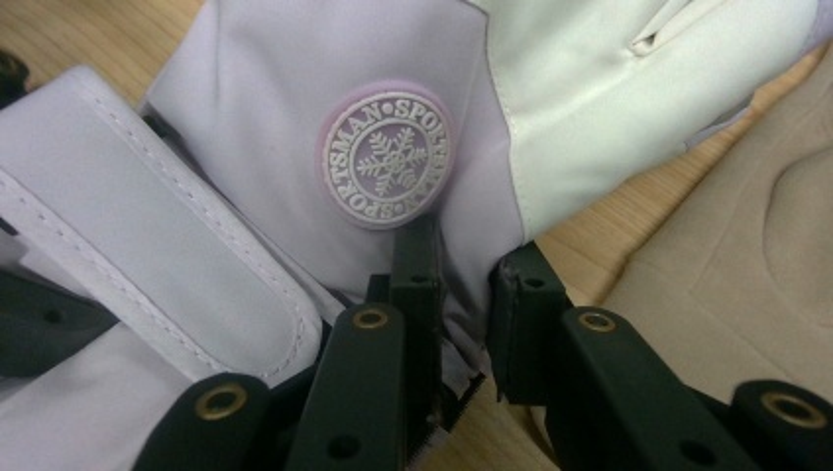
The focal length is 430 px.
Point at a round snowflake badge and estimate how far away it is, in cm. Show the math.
Position in the image: (386, 150)
Endpoints: (338, 204), (438, 104)
Size in the image = sqrt((438 - 338)**2 + (204 - 104)**2) = 141 px
Real size ~ 2.7 cm
Depth = focal length * real size / size in the image = 430 * 2.7 / 141 = 8.2 cm
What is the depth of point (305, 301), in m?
0.079
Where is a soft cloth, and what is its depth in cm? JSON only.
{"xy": [723, 289], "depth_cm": 13.7}
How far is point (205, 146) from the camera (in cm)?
8.4
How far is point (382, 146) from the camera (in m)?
0.082
